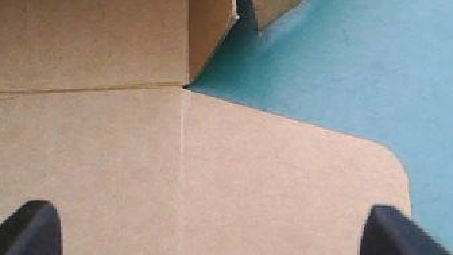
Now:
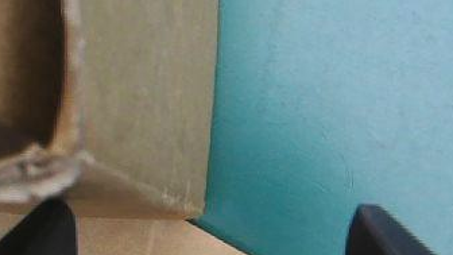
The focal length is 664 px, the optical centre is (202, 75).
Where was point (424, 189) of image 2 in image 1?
[409, 31]
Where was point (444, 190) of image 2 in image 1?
[425, 28]
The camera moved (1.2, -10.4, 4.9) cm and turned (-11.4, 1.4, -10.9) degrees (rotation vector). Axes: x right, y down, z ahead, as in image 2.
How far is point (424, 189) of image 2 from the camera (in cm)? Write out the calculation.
Same point in image 1: (409, 31)
Lens distortion: small
Without the rotation = (409, 31) rotated by (11.4, -1.4, 10.9) degrees = (414, -64)
Disparity in y = -64 − 189 = -253 px
Pixels from centre = -64 − 75 = -139 px
Depth = (focal length × move down − pixels from centre × move ahead) / disparity = (664 × (-10.4) − (-139) × 4.9) / (-253) = (-6905.6 − (-681.1)) / (-253) = -6224.5 / (-253) = 24.6 cm
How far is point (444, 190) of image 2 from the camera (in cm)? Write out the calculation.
Same point in image 1: (425, 28)
Lens distortion: small
Without the rotation = (425, 28) rotated by (11.4, -1.4, 10.9) degrees = (431, -64)
Disparity in y = -64 − 190 = -254 px
Pixels from centre = -64 − 75 = -139 px
Depth = (focal length × move down − pixels from centre × move ahead) / disparity = (664 × (-10.4) − (-139) × 4.9) / (-254) = (-6905.6 − (-681.1)) / (-254) = -6224.5 / (-254) = 24.5 cm
